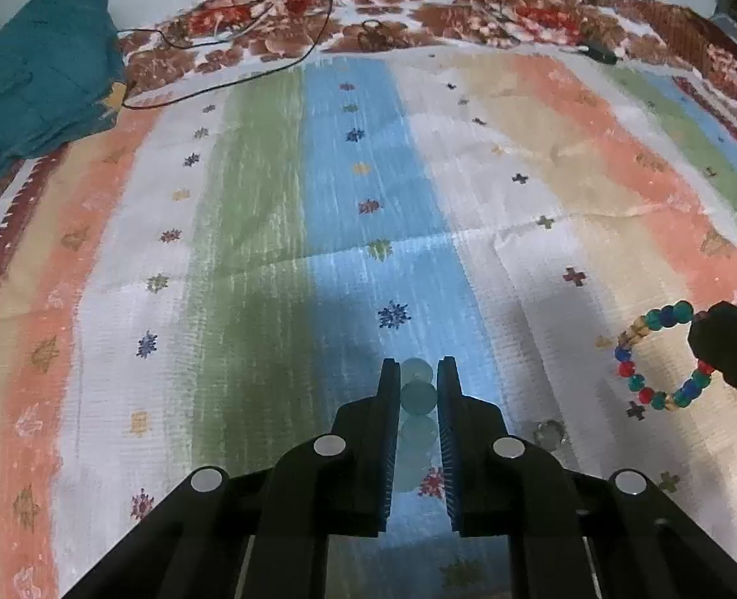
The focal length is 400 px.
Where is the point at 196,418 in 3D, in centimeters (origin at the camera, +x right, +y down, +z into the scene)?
(-11.3, 7.8, 23.5)

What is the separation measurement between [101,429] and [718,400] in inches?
18.00

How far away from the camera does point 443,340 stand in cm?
26.3

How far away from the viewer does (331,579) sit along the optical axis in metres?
0.178

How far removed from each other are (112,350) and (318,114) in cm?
34.3

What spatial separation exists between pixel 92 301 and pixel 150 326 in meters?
0.083

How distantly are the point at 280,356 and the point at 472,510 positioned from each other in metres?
0.215

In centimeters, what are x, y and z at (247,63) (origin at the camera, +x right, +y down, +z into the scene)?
(-21.4, -38.4, 55.6)

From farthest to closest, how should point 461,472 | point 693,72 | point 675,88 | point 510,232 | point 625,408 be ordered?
point 693,72 → point 675,88 → point 510,232 → point 625,408 → point 461,472

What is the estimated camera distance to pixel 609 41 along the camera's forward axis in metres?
0.582

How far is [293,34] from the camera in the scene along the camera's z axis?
1.948 ft

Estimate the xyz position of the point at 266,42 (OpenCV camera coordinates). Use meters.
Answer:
(-0.196, -0.449, 0.585)

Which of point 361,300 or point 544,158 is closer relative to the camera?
point 361,300

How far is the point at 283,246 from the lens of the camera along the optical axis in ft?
1.054

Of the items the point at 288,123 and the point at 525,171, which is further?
the point at 288,123

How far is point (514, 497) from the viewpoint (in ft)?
0.213

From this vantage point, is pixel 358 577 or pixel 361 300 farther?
pixel 361 300

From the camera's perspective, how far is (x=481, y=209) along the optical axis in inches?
12.86

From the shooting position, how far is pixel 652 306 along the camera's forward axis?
259 millimetres

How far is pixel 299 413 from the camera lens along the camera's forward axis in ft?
0.786

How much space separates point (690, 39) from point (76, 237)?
4.198 feet

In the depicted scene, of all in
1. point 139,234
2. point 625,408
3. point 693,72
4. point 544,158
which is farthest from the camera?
point 693,72

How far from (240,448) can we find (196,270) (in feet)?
0.509
